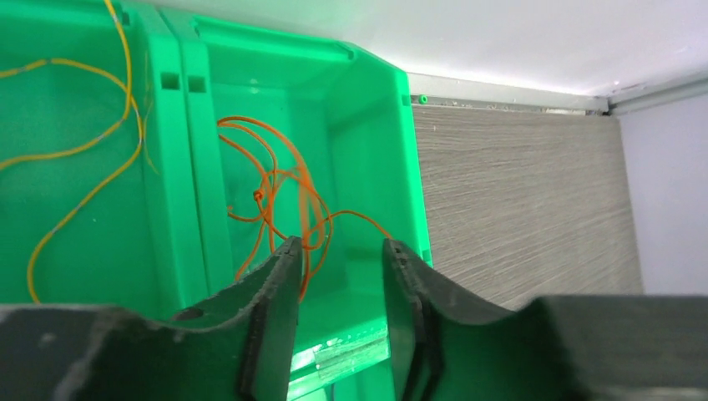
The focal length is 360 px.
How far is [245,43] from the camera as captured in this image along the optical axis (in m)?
0.194

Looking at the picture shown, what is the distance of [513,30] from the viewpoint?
280 mm

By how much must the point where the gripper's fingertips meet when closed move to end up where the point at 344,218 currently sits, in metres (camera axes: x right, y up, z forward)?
(-0.004, 0.006, 0.108)

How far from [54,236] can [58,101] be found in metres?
0.067

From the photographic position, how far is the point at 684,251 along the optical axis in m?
0.572

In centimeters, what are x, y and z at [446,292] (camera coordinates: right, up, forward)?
(2.3, -2.2, 8.8)

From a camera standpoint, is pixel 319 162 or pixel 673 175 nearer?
pixel 319 162

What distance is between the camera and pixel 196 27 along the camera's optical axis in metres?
0.175

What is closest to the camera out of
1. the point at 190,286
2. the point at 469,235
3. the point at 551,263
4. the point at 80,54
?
the point at 190,286

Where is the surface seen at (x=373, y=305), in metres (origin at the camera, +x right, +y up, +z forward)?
(0.011, -0.060, 0.210)

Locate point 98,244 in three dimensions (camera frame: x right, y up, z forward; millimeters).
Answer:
(-129, -22, 181)

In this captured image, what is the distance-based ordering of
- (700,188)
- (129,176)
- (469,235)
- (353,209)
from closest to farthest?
(129,176), (353,209), (469,235), (700,188)

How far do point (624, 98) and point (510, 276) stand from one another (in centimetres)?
43.3

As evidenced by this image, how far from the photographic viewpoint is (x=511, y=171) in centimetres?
39.7

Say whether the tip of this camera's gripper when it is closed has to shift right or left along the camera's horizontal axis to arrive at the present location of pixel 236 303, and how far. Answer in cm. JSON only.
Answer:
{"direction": "left", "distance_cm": 2.3}

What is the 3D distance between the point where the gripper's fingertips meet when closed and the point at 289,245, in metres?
0.027

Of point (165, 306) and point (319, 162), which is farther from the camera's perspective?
point (319, 162)

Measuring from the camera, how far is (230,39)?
0.189m

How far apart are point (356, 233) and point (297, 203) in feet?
0.147

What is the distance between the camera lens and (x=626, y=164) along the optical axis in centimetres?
59.5

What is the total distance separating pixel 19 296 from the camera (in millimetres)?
163

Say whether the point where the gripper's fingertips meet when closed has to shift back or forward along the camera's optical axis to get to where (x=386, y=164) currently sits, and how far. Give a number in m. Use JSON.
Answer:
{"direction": "forward", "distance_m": 0.066}

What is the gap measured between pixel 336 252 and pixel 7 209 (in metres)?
0.177

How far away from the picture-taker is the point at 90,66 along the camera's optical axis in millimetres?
176

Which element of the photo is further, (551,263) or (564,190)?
(564,190)

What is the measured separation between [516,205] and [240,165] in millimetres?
305

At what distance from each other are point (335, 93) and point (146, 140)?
12.8 cm
